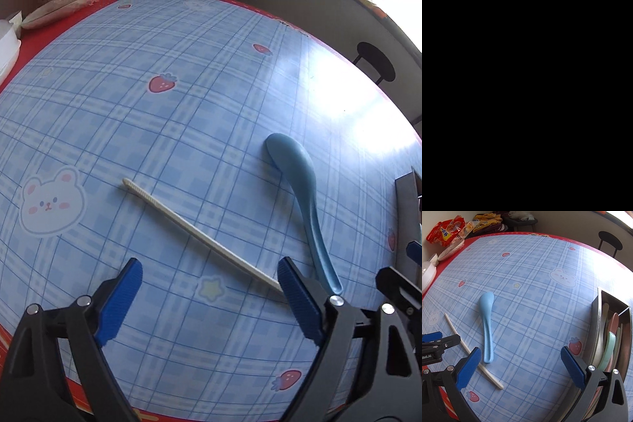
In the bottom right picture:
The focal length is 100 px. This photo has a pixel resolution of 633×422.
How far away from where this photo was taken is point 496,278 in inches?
8.89

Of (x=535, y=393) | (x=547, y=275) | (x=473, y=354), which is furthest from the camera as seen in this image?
(x=547, y=275)

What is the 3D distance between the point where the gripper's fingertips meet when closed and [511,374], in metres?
0.06

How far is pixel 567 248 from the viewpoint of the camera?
0.865 feet

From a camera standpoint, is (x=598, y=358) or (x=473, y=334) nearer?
(x=598, y=358)

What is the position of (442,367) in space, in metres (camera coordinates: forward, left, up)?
(0.144, 0.197, -0.119)

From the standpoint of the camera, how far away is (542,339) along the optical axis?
0.16 metres

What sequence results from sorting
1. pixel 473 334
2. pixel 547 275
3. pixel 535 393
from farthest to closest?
pixel 547 275, pixel 473 334, pixel 535 393

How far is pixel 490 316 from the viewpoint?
7.26 inches

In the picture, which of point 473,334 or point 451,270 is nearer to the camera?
point 473,334

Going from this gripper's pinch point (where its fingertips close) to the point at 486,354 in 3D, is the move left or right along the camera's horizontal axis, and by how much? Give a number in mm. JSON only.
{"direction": "left", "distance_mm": 58}

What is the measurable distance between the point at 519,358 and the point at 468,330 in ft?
0.38

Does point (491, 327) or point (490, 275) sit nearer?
point (491, 327)

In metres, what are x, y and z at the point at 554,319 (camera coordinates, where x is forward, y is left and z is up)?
(0.171, -0.047, -0.005)

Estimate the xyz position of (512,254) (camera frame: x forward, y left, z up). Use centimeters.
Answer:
(26.3, 4.3, 19.1)

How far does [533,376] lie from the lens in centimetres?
13.6

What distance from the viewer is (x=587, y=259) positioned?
0.778 ft

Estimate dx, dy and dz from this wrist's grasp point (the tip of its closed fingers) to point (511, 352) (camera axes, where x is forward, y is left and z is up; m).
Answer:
(0.027, 0.017, -0.020)

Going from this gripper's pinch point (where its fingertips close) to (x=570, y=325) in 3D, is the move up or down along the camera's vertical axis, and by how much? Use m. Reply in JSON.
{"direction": "up", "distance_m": 0.025}

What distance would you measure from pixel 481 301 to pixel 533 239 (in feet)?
1.04

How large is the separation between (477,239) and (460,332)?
0.54 m

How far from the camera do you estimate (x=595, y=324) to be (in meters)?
0.13

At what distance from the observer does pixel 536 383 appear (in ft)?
0.43

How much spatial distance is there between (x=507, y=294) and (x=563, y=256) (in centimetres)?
20.3

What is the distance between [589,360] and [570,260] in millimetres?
254

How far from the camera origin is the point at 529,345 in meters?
0.16

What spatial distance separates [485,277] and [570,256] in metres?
0.26
